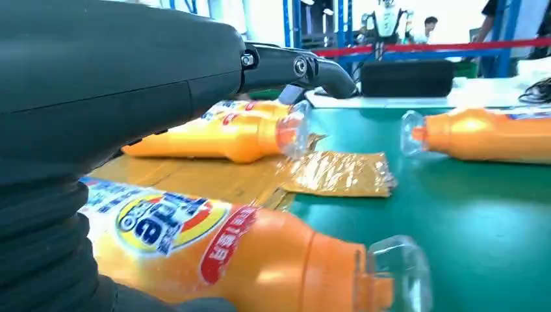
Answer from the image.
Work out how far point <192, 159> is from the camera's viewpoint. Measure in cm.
46 centimeters.
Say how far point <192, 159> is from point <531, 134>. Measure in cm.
46 centimeters.
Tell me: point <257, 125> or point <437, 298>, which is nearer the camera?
Point <437, 298>.
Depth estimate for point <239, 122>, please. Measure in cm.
41 centimeters.
